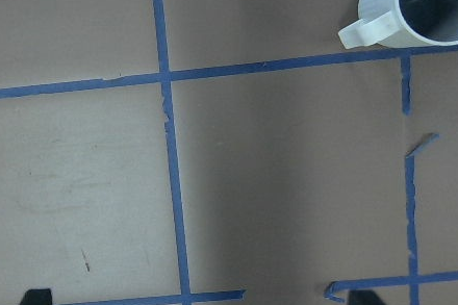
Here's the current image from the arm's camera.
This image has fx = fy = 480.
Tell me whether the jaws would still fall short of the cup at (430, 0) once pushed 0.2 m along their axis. Yep.
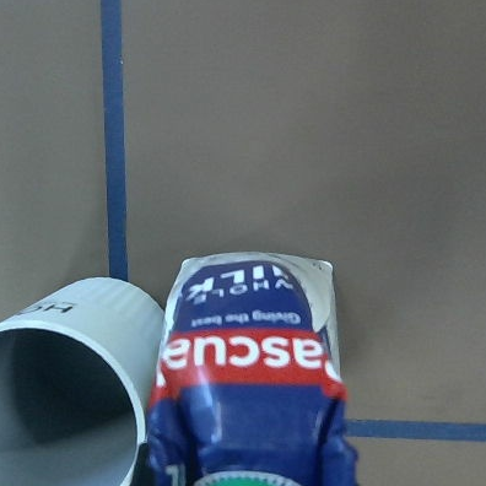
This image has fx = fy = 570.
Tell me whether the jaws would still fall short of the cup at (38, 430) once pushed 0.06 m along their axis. Yep.
